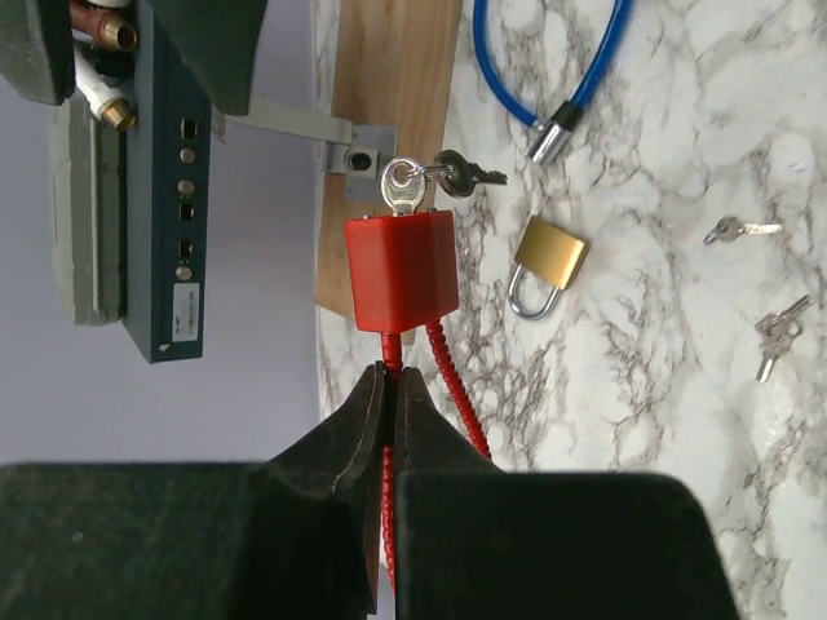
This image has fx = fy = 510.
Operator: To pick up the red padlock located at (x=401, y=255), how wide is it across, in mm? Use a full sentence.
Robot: The real width of the red padlock located at (x=401, y=255) is roughly 30 mm.
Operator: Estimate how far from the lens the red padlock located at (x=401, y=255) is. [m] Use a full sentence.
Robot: The red padlock located at (x=401, y=255) sits 0.130 m from the camera.
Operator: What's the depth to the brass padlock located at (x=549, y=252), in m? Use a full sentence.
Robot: The brass padlock located at (x=549, y=252) is at a depth of 0.492 m.
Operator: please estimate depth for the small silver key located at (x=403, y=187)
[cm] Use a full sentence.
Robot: In this image, the depth of the small silver key located at (x=403, y=187) is roughly 14.1 cm.
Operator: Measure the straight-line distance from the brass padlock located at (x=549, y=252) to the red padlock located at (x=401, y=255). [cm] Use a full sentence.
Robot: The straight-line distance between the brass padlock located at (x=549, y=252) and the red padlock located at (x=401, y=255) is 38.8 cm.
